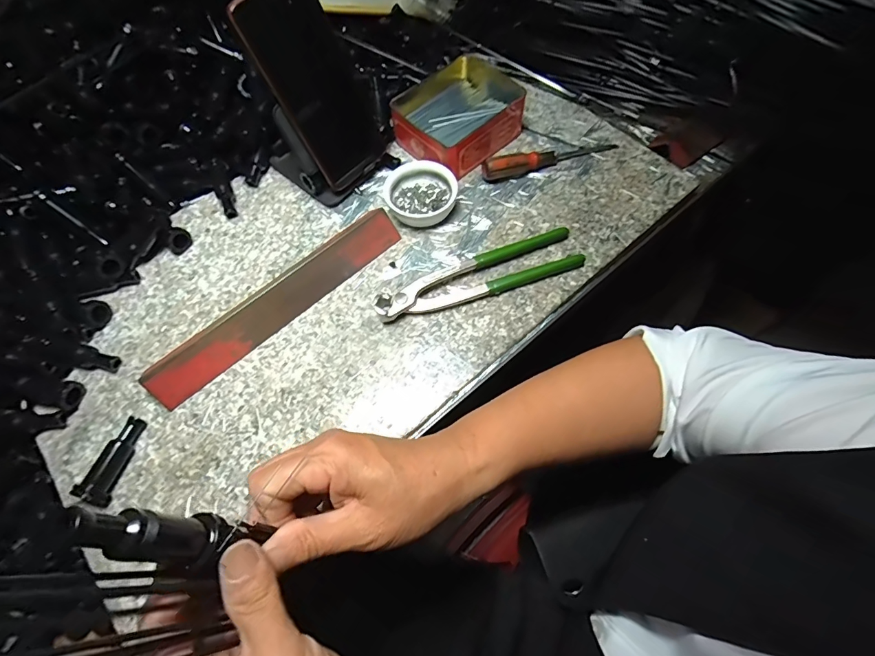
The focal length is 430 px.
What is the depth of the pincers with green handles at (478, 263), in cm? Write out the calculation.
Edges: (377, 315), (564, 226)
True size across the line of sight ~ 19.5 cm
Size in pixels = sqrt((564 - 377)**2 + (315 - 226)**2) = 207 px
Distance = focal length * true size / size in pixels = 430 * 19.5 / 207 = 40.5 cm
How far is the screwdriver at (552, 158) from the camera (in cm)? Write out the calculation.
Edges: (482, 171), (617, 145)
True size across the line of sight ~ 14.8 cm
Size in pixels = sqrt((617 - 482)**2 + (171 - 145)**2) = 137 px
Distance = focal length * true size / size in pixels = 430 * 14.8 / 137 = 46.5 cm
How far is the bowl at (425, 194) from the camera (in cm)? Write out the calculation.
Edges: (382, 193), (458, 193)
True size across the line of sight ~ 7.8 cm
Size in pixels = 458 - 382 = 76 px
Distance = focal length * true size / size in pixels = 430 * 7.8 / 76 = 44.1 cm
